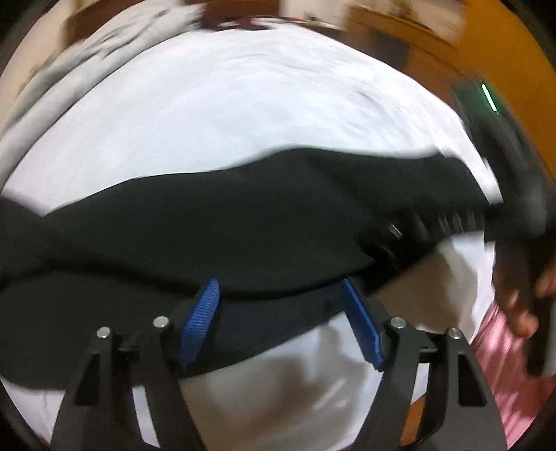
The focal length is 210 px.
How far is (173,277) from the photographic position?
0.152 m

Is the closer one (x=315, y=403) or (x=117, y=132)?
(x=315, y=403)

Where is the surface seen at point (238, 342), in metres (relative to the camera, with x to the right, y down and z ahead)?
(-0.029, 0.081, 0.140)

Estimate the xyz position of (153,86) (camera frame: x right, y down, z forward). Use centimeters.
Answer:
(-33.6, -38.7, 40.1)

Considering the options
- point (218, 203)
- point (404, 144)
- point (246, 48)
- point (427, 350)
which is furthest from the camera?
point (246, 48)

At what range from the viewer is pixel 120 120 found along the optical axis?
0.315 m

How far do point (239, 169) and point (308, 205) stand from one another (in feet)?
0.246

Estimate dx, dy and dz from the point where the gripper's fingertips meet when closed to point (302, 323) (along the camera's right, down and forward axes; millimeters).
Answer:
(17, 34, 19)

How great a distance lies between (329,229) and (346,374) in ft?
0.406

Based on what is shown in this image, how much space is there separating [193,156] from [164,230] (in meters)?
0.133

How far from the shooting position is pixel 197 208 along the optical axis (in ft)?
0.572

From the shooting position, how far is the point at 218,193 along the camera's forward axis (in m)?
0.182

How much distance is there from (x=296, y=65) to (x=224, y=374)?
616 mm

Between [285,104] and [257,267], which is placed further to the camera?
[285,104]

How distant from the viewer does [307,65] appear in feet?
1.405

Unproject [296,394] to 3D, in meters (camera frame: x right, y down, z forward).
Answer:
(0.013, 0.122, 0.127)

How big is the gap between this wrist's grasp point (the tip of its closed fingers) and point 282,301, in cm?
2.9

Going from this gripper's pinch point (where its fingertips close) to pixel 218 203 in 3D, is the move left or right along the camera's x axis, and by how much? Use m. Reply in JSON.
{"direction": "left", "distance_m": 0.052}

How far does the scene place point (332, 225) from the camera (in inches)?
7.21

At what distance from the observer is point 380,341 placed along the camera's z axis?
0.071 m

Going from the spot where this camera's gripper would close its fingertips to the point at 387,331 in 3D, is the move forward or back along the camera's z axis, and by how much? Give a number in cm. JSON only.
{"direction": "back", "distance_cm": 5.5}

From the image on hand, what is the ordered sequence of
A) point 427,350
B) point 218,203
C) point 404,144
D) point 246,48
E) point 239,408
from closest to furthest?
point 427,350
point 239,408
point 218,203
point 404,144
point 246,48

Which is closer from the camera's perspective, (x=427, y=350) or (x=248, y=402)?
(x=427, y=350)

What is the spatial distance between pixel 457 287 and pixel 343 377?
6.51 inches

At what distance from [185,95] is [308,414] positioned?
534 mm

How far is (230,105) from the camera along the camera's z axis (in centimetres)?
31.8

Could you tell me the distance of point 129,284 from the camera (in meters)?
0.149
